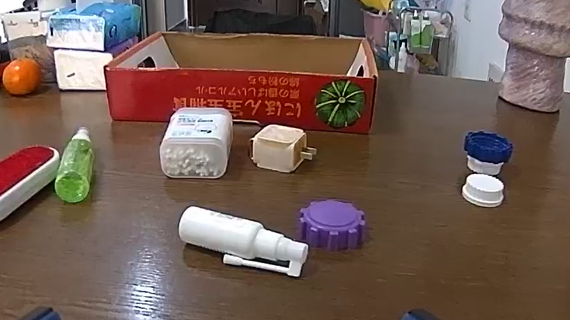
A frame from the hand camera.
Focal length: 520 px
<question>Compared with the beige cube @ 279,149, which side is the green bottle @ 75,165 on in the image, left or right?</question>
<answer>Left.</answer>
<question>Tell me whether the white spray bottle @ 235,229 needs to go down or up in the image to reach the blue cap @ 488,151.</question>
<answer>Up.</answer>
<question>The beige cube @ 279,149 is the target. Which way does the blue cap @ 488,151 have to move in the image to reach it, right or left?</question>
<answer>Left.</answer>
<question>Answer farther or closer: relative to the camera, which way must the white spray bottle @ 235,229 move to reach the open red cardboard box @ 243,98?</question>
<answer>Farther.</answer>
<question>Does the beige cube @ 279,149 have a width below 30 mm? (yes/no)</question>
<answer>No.</answer>
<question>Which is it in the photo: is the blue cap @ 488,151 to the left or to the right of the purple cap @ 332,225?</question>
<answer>Right.</answer>
